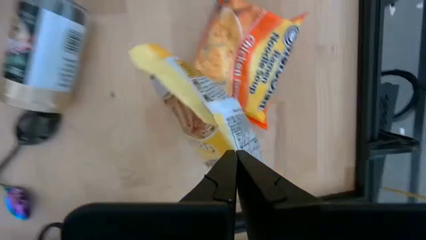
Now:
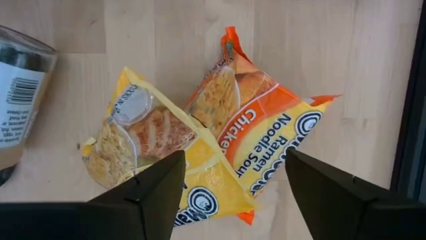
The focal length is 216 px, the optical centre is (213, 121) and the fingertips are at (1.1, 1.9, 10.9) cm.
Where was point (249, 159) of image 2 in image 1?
[257, 74]
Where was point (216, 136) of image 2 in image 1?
[231, 62]
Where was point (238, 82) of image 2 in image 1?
[237, 16]
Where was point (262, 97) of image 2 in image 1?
[256, 23]
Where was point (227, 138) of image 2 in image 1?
[239, 61]
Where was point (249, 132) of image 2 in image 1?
[253, 53]
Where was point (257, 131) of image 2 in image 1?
[258, 51]
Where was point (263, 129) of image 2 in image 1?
[262, 48]
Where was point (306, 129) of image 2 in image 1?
[291, 39]
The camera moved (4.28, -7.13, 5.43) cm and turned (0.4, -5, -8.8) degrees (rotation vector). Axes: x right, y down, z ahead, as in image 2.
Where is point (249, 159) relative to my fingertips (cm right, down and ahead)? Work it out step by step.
In image 1: (257, 74)
Lens distortion: small
Without the rotation = (257, 74) rotated by (-0.4, 5, 8.8) degrees = (284, 83)
Disparity in y = 83 - 159 = -76 px
Pixels from centre = 83 - 121 = -38 px
Depth = (focal length * move down - pixels from centre * move ahead) / disparity = (216 * (-7.13) - (-38) * 5.43) / (-76) = (-1540.08 - (-206.34)) / (-76) = -1333.74 / (-76) = 17.5 cm
Right of the camera = (x - centre x) * depth / focal length = (249 - 213) * 17.5 / 216 = 2.9 cm
Down from the camera = (y - centre y) * depth / focal length = (159 - 121) * 17.5 / 216 = 3.1 cm
From the fingertips = (right, down, depth) - fingertips = (2.9, 3.1, 17.5) - (1.1, 1.9, 10.9) = (1.8, 1.2, 6.6) cm
Between the fingers? no
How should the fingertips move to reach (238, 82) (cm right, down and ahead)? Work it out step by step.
In image 1: (237, 16)
Lens distortion: small
Without the rotation = (237, 16) rotated by (-0.4, 5, 8.8) degrees = (272, 23)
Disparity in y = 23 - 82 = -59 px
Pixels from centre = 23 - 121 = -98 px
Depth = (focal length * move down - pixels from centre * move ahead) / disparity = (216 * (-7.13) - (-98) * 5.43) / (-59) = (-1540.08 - (-532.14)) / (-59) = -1007.94 / (-59) = 17.1 cm
Right of the camera = (x - centre x) * depth / focal length = (238 - 213) * 17.1 / 216 = 2.0 cm
Down from the camera = (y - centre y) * depth / focal length = (82 - 121) * 17.1 / 216 = -3.1 cm
From the fingertips = (right, down, depth) - fingertips = (2.0, -3.1, 17.1) - (1.1, 1.9, 10.9) = (0.9, -5.0, 6.2) cm
Between the fingers? no
